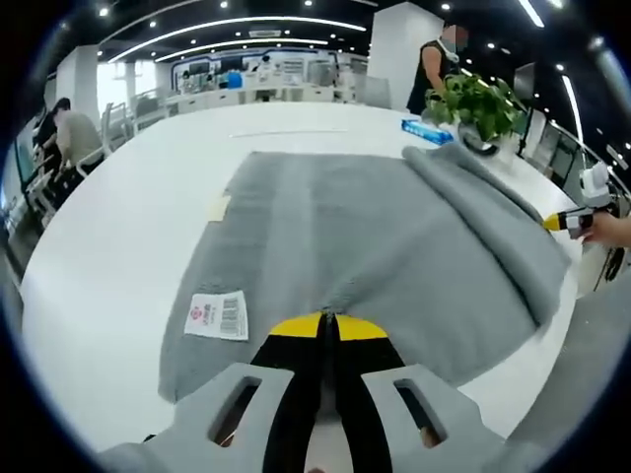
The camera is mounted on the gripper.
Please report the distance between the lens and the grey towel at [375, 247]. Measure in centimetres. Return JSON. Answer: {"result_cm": 16.7}
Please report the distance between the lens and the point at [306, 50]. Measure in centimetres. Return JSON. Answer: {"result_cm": 421.4}
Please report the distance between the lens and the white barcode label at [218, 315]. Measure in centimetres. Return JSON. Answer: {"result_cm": 11.1}
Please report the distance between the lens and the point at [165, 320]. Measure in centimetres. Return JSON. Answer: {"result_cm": 10.0}
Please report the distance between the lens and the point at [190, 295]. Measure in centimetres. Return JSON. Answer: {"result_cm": 11.9}
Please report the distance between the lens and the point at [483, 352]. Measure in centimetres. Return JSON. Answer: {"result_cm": 10.0}
